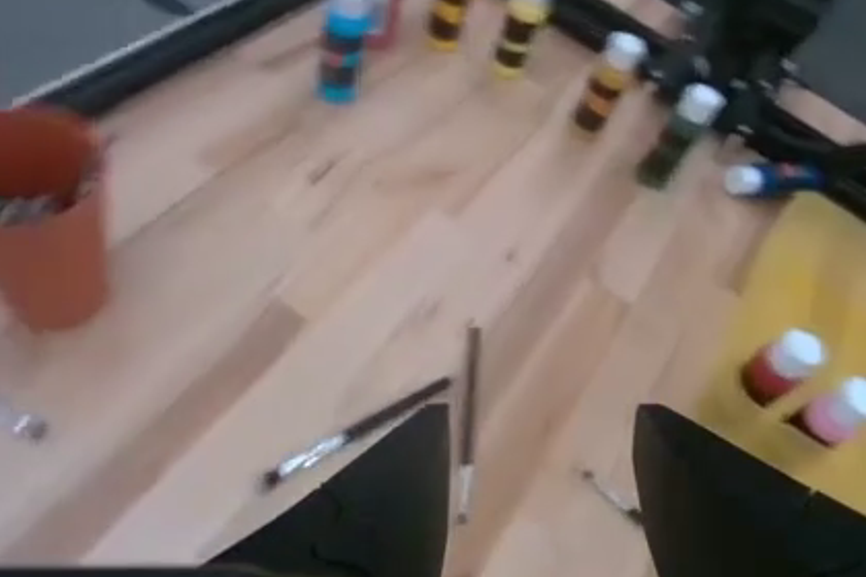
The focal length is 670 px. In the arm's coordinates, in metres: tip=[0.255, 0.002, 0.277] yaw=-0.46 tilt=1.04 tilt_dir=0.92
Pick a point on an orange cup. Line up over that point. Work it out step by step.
Orange cup: at (29, 157)
Spot straight below the gripper: below the picture
Gap right in the picture ~ -0.206 m
Gap up in the picture ~ 0.227 m
Picture right, in the arm's axes = (cos(yaw), sin(yaw)) = (cos(-0.46), sin(-0.46)) = (0.896, -0.444)
Picture up, in the arm's axes = (-sin(yaw), cos(yaw)) = (0.444, 0.896)
Move = gap right * picture right + gap up * picture up = -0.206 * (0.896, -0.444) + 0.227 * (0.444, 0.896) = (-0.084, 0.295) m
Target = tip + move = (0.255, 0.002) + (-0.084, 0.295) = (0.171, 0.297) m
Distance to move = sqrt((-0.084)**2 + 0.295**2) = 0.307 m
Lined up before moving (within 0.02 m)? 0.307 >= 0.02, so no
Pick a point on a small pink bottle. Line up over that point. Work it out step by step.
Small pink bottle: at (831, 417)
Spot straight below the gripper: below the picture
Gap right in the picture ~ 0.301 m
Gap up in the picture ~ 0.168 m
Picture right, in the arm's axes = (cos(yaw), sin(yaw)) = (cos(-0.46), sin(-0.46)) = (0.896, -0.444)
Picture up, in the arm's axes = (-sin(yaw), cos(yaw)) = (0.444, 0.896)
Move = gap right * picture right + gap up * picture up = 0.301 * (0.896, -0.444) + 0.168 * (0.444, 0.896) = (0.344, 0.017) m
Target = tip + move = (0.255, 0.002) + (0.344, 0.017) = (0.599, 0.019) m
Distance to move = sqrt(0.344**2 + 0.017**2) = 0.344 m
Lined up before moving (within 0.02 m)? 0.344 >= 0.02, so no
